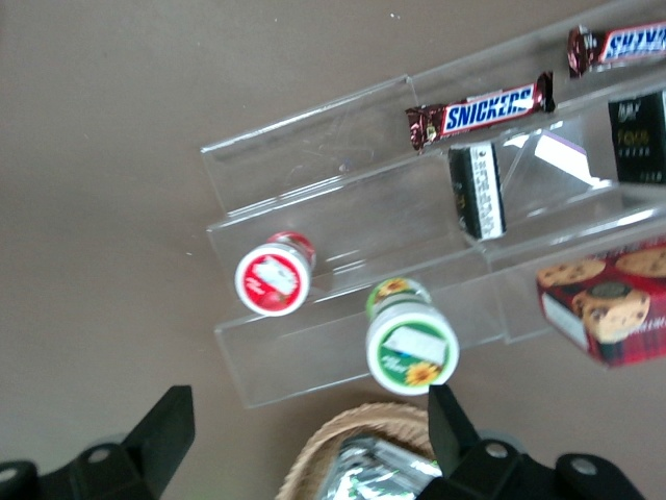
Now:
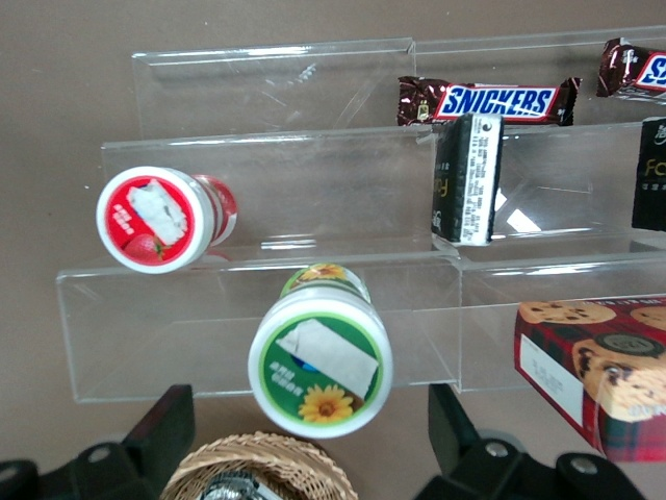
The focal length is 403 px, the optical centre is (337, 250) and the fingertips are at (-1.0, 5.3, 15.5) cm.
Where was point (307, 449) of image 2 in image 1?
[405, 409]
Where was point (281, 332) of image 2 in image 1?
[384, 339]
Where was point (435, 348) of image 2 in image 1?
[484, 315]
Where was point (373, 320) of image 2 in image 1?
[435, 316]
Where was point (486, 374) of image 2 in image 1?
[526, 324]
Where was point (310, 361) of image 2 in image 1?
[405, 351]
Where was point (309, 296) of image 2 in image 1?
[394, 314]
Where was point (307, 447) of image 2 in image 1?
[404, 407]
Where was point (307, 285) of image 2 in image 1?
[388, 304]
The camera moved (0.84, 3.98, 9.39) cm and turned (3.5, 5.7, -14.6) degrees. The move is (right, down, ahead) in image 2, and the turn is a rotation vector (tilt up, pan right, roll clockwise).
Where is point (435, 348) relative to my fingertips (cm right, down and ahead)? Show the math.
In image 1: (484, 315)
Lens distortion: small
Without the rotation = (484, 315) rotated by (-3.5, -5.7, 14.6) degrees = (419, 368)
Parallax in y = 368 - 348 = 20 px
Pixels from centre = 368 - 250 = 118 px
Depth = (focal length · move down - pixels from centre · move ahead) / parallax = (403 · 3.98 - 118 · 9.39) / 20 = (1603.94 - 1108.02) / 20 = 495.92 / 20 = 24.8 cm
Right of the camera = (x - centre x) · depth / focal length = (435 - 337) · 24.8 / 403 = 6.0 cm
Down from the camera = (y - centre y) · depth / focal length = (348 - 250) · 24.8 / 403 = 6.0 cm
Offset = (right, down, depth) - fingertips = (6.0, 6.0, 24.8) - (-1.0, 5.3, 15.5) = (7.0, 0.7, 9.3) cm
Would the fingertips close on that exact spot? no
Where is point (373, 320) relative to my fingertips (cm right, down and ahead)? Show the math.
In image 1: (435, 316)
Lens distortion: small
Without the rotation = (435, 316) rotated by (-3.5, -5.7, 14.6) degrees = (372, 358)
Parallax in y = 358 - 320 = 38 px
Pixels from centre = 358 - 250 = 108 px
Depth = (focal length · move down - pixels from centre · move ahead) / parallax = (403 · 3.98 - 108 · 9.39) / 38 = (1603.94 - 1014.12) / 38 = 589.82 / 38 = 15.5 cm
Right of the camera = (x - centre x) · depth / focal length = (373 - 337) · 15.5 / 403 = 1.4 cm
Down from the camera = (y - centre y) · depth / focal length = (320 - 250) · 15.5 / 403 = 2.7 cm
Offset = (right, down, depth) - fingertips = (1.4, 2.7, 15.5) - (-1.0, 5.3, 15.5) = (2.4, -2.6, 0.0) cm
Would the fingertips close on that exact spot? no
